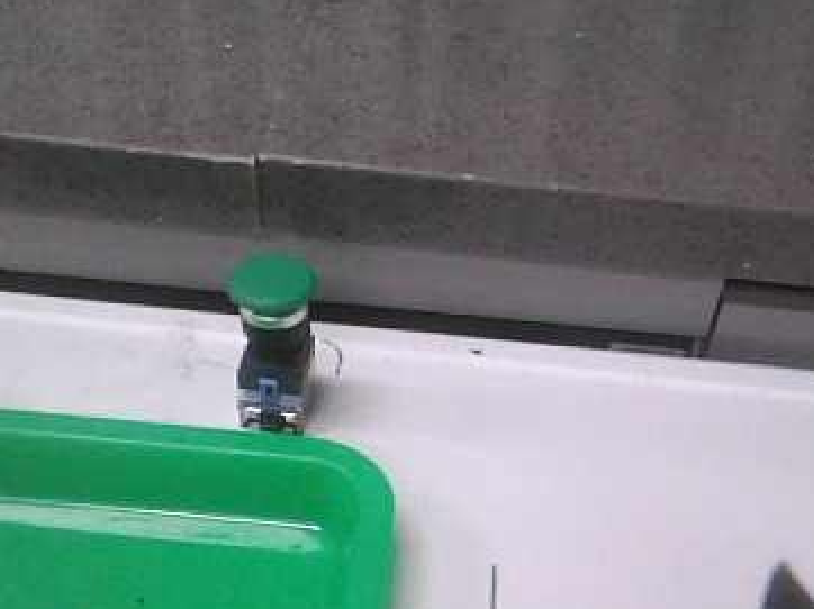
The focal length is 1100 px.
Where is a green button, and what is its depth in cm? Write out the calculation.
Position in the image: (270, 286)
Opposite edges: (228, 285), (318, 285)
Apparent span = 318 - 228 = 90 px
Actual span ≈ 3.8 cm
Distance from the camera = focal length · actual span / apparent span = 1100 · 3.8 / 90 = 46.4 cm
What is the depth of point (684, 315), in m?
0.55
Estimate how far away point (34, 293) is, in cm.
58.4
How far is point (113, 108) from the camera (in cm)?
52.8
